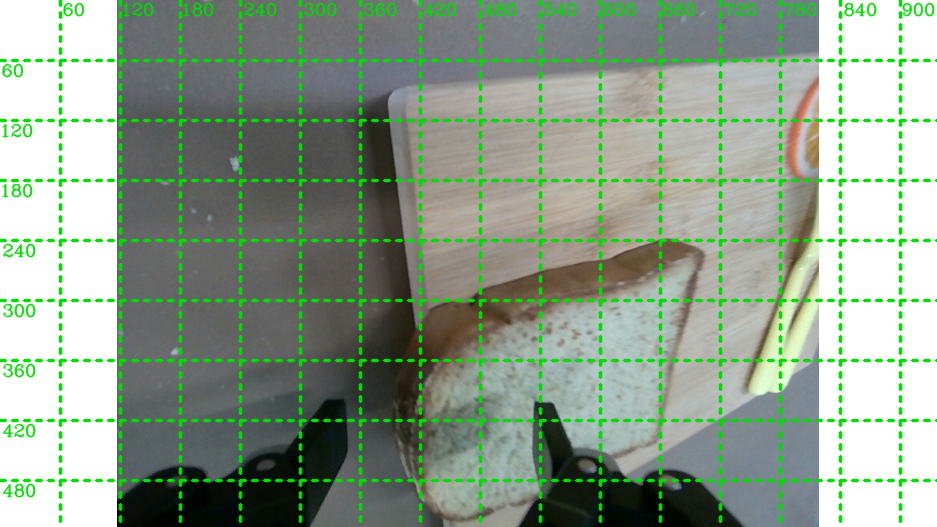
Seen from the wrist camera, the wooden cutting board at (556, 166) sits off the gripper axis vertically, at 9.7 cm up.
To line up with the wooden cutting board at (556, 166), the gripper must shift right.
